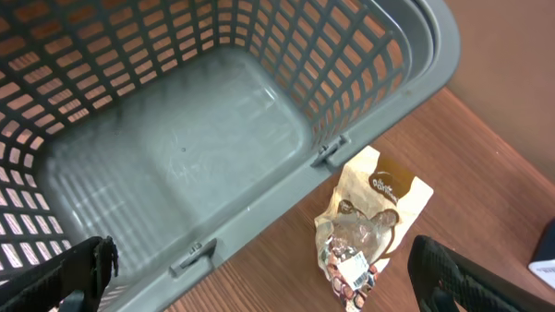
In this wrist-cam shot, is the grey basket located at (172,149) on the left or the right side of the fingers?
Left, judging by the image.
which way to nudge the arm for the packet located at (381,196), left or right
Going by the photo, right.
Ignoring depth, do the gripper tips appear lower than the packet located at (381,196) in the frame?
Yes.
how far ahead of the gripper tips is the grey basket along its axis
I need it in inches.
About 12.5 in along the axis.
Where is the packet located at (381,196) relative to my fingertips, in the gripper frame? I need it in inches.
Move the gripper 7.0 in right, 7.3 in down and 11.4 in forward.
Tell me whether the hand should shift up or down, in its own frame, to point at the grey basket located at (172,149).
You'd move down.
